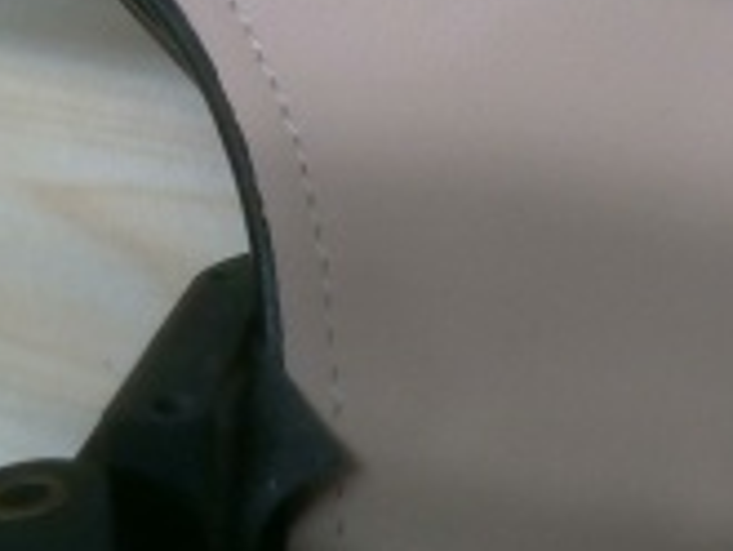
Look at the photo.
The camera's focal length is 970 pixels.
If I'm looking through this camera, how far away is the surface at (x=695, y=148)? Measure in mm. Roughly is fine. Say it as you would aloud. Seventy-six millimetres
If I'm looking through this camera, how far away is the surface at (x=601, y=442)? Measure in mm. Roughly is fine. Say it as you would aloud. Seventy-six millimetres
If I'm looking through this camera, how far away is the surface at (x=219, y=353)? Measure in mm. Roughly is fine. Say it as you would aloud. Eighty millimetres
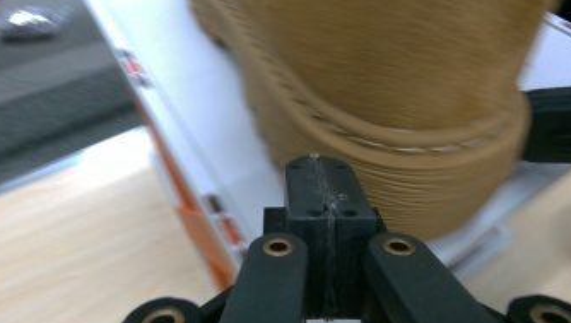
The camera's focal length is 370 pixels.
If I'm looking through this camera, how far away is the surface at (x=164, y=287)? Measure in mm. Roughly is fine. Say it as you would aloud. Two hundred ninety-three millimetres
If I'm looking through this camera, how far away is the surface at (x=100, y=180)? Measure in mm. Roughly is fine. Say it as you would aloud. Three hundred fifty-four millimetres
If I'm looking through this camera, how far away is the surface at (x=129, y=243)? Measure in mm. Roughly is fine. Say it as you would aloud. Three hundred sixteen millimetres
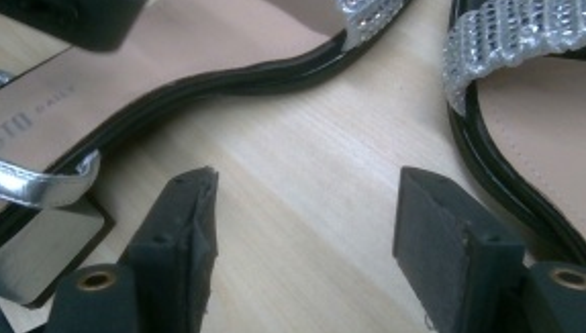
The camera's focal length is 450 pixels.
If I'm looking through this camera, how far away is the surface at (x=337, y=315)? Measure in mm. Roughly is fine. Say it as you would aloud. One hundred fifty-one millimetres
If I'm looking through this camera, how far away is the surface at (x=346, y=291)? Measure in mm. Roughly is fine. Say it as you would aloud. One hundred fifty-four millimetres
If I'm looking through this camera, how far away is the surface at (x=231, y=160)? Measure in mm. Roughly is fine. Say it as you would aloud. One hundred eighty millimetres
